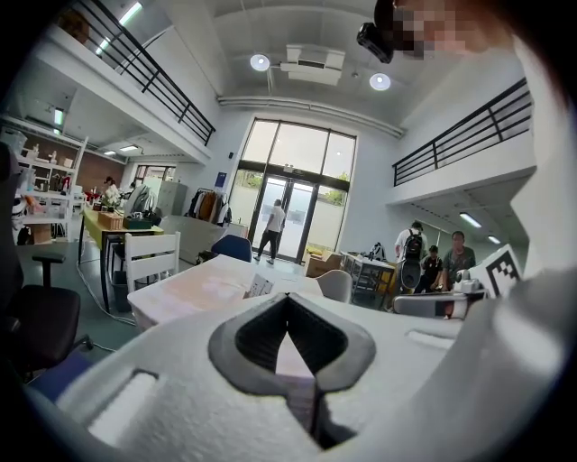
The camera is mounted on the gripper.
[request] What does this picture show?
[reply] A wide-angle gripper camera view of a bright, high-ceilinged workspace with tables, chairs, several people and tall glass doors.
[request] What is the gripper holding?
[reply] Nothing.
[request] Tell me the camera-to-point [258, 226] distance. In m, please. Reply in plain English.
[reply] It's roughly 4.12 m from the lens.
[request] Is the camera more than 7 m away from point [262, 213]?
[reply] No.
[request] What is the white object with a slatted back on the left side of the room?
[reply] It is a chair.
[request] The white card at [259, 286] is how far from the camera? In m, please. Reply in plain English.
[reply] The white card at [259, 286] sits about 0.45 m away.
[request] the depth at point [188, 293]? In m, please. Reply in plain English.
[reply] Somewhere near 0.41 m.
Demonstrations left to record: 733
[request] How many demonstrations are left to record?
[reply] 733 demonstrations
